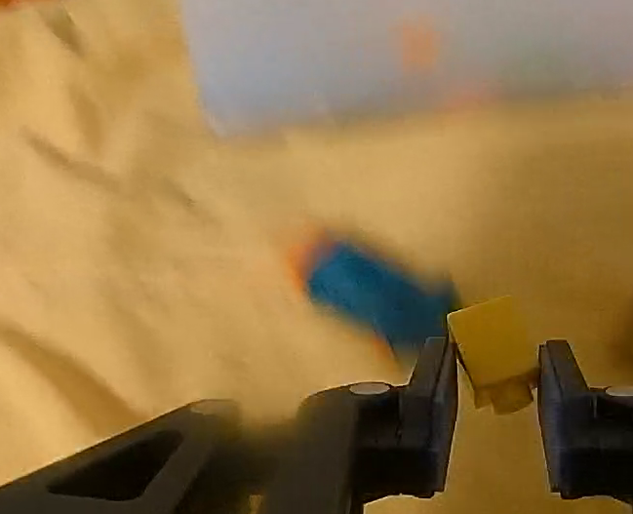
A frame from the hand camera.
### How far off is pixel column 618, row 457 from whoever took this picture?
9.6 centimeters

### Estimate depth: pixel column 462, row 147.
31.5 centimeters

### From pixel column 517, row 7, how far is pixel column 137, row 9?
20.7 centimeters

